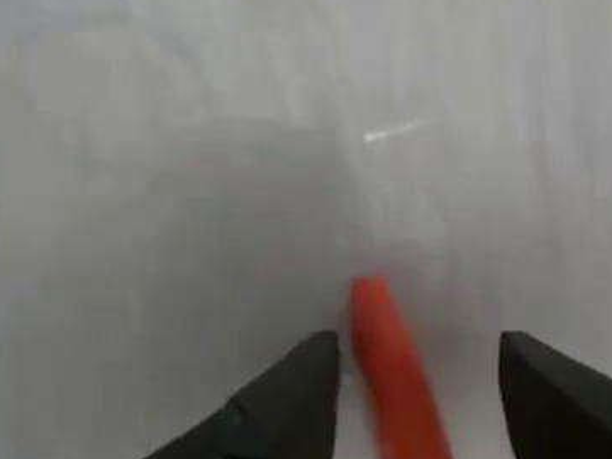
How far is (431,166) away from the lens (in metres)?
0.099

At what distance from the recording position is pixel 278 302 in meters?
0.099

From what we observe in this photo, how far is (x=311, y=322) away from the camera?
100 millimetres

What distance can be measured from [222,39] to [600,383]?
0.081 m

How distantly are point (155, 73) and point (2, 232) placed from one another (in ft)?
0.116

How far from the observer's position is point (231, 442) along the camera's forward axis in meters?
0.063

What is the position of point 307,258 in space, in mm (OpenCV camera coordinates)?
(1, 5, 99)

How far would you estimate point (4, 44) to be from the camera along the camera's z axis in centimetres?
9.1

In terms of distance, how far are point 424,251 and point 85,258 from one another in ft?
0.192

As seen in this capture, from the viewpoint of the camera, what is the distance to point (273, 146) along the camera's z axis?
0.316 ft

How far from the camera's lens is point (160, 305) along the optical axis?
0.097 m

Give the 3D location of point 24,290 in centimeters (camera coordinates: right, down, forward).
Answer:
(-4.5, 1.0, 9.4)

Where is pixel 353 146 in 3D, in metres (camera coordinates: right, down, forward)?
(0.009, -0.015, 0.098)

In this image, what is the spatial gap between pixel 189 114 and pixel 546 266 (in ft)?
0.235

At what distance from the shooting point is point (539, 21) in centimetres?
9.9

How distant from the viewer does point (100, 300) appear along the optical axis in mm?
96

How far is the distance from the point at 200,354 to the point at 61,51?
0.054 metres

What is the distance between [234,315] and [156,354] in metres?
0.015
